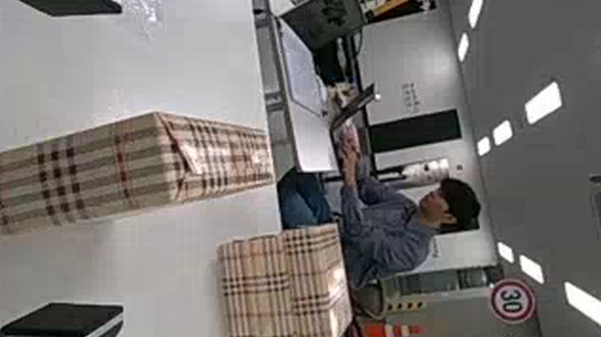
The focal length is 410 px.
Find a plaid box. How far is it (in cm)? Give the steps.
Pixel: (158, 159)
Endpoints: (110, 123), (127, 212)
Size in pixels = sqrt((127 - 110)^2 + (212 - 123)^2) = 91 px
True size: about 3.0 cm
Distance = focal length * true size / size in pixels = 410 * 3.0 / 91 = 13.5 cm
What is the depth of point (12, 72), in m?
0.199
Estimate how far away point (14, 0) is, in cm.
20.8
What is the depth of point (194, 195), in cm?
14.6
